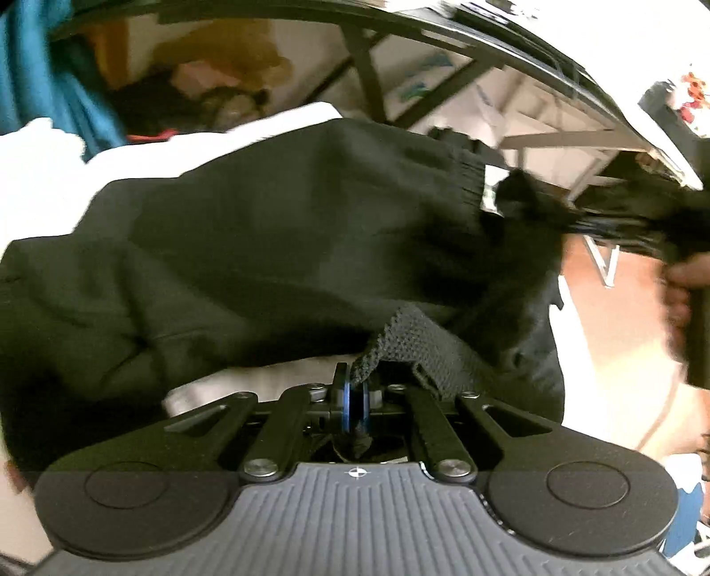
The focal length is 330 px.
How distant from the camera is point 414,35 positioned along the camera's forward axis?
1.179 ft

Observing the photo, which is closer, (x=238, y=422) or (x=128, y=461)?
(x=128, y=461)

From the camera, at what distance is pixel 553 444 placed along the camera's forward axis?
0.062 metres

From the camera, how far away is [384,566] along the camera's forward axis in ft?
0.121

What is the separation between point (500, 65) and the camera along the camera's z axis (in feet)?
1.316

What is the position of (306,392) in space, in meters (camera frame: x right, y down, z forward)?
(-0.016, 0.030, 0.101)

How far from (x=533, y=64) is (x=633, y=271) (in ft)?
6.242

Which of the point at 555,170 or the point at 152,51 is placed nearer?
the point at 152,51

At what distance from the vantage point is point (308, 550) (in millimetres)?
40

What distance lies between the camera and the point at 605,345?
50.49 inches

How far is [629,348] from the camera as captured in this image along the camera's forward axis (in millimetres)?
1323

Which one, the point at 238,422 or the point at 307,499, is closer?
the point at 307,499

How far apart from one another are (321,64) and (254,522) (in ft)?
3.340

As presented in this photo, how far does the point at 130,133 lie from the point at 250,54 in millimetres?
364

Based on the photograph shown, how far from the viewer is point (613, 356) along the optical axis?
1273mm

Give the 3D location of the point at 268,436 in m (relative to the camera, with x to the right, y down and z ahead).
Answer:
(-0.021, 0.033, 0.072)

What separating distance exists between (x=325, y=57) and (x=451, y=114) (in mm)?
388
